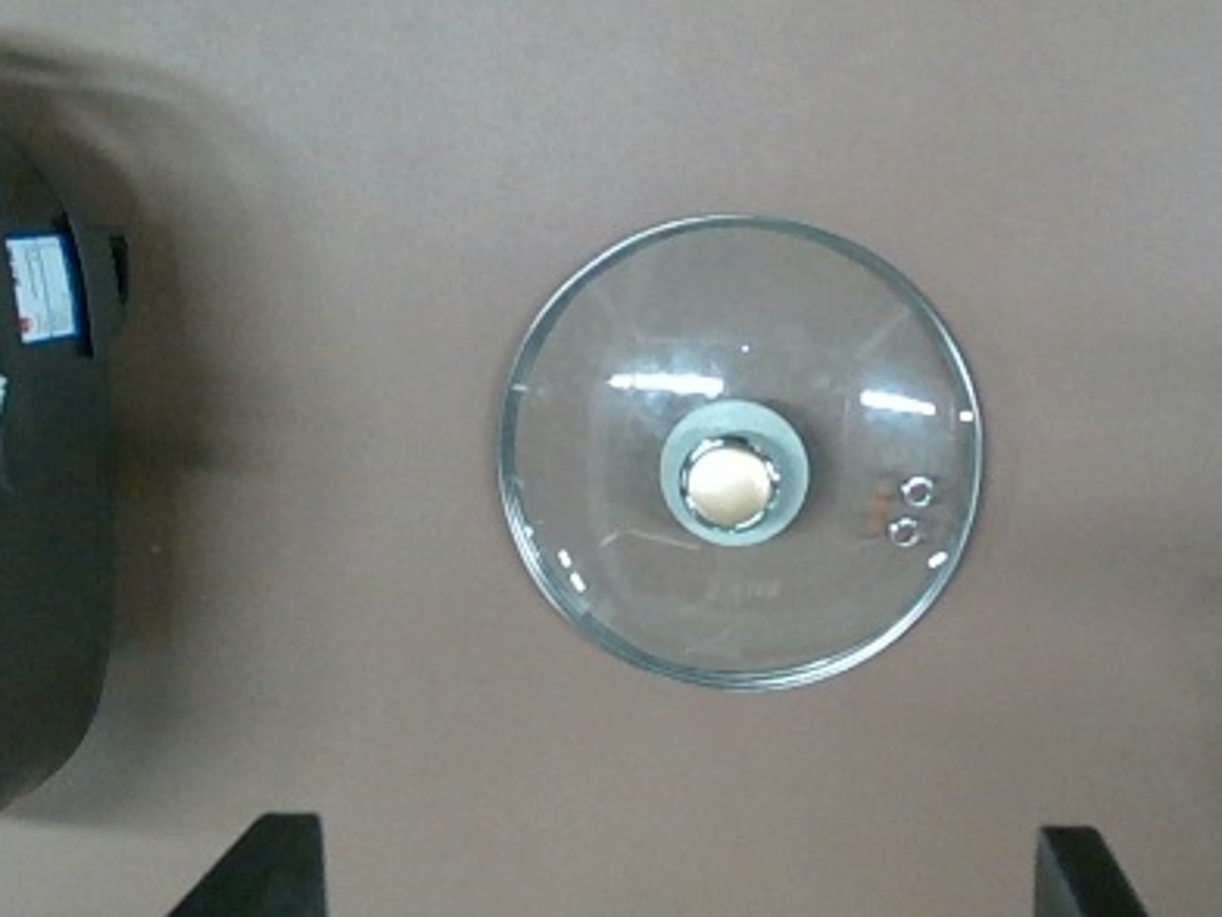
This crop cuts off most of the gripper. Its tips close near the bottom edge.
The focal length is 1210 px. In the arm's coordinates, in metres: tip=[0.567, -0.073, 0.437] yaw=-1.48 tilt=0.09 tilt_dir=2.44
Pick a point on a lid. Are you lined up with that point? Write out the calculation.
Lid: at (743, 422)
Going straight down, the gripper lands at: (793, 434)
Error right in the picture: about -0.022 m
Error up in the picture: about 0.007 m
Picture right, in the arm's axes = (cos(yaw), sin(yaw)) = (cos(-1.48), sin(-1.48)) = (0.091, -0.996)
Picture up, in the arm's axes = (-sin(yaw), cos(yaw)) = (0.996, 0.091)
Move = error right * picture right + error up * picture up = -0.022 * (0.091, -0.996) + 0.007 * (0.996, 0.091) = (0.005, 0.023) m
Target = tip + move = (0.567, -0.073) + (0.005, 0.023) = (0.572, -0.050) m
Distance to move = sqrt(0.005^2 + 0.023^2) = 0.024 m
Lined up (within 0.02 m)? 0.024 >= 0.02, so no
